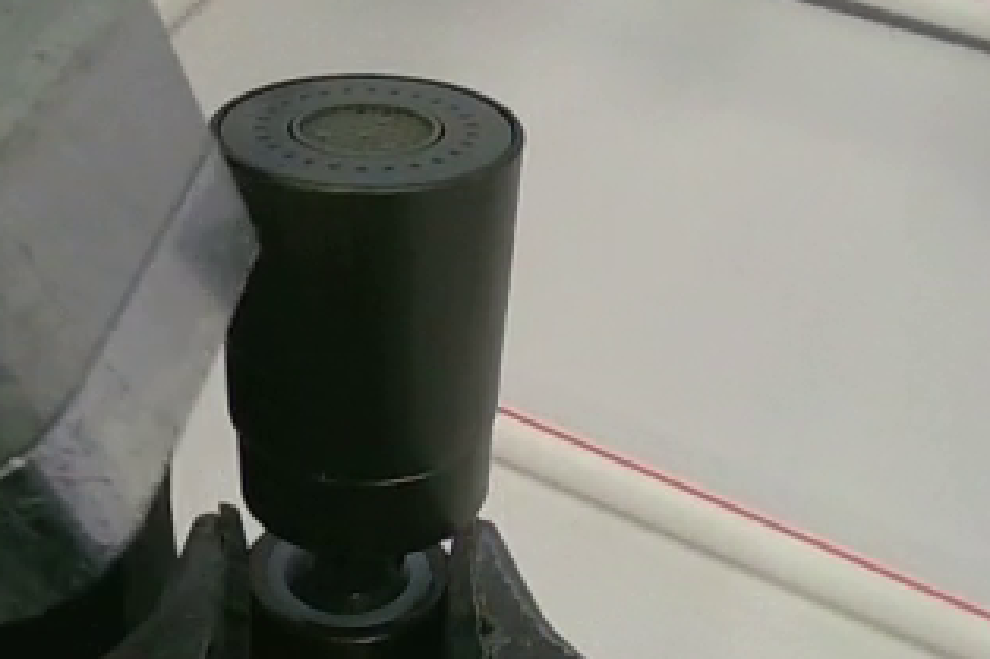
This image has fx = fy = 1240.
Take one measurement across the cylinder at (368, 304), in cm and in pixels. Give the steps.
Actual span ≈ 4.6 cm
Edge pixels: (368, 77), (368, 556)
Apparent span = 556 − 77 = 479 px
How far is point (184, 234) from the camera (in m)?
0.082
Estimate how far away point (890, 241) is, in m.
0.617
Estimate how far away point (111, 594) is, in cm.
13.1
